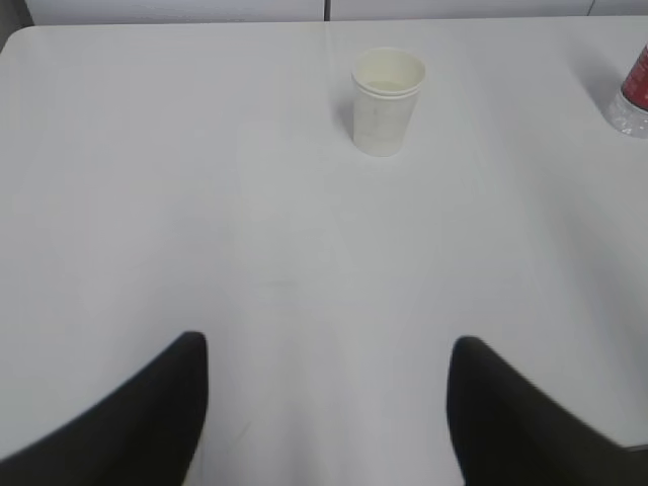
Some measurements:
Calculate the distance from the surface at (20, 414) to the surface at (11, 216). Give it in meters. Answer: About 0.185 meters apart.
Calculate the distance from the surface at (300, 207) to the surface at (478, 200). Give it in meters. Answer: About 0.167 meters apart.
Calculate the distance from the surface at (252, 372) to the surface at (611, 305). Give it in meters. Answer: About 0.282 meters apart.
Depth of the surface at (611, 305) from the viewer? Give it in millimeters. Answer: It's about 395 millimeters away.
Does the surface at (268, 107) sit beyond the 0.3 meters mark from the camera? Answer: Yes.
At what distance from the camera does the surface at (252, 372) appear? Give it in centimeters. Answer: I'd estimate 34.8 centimeters.
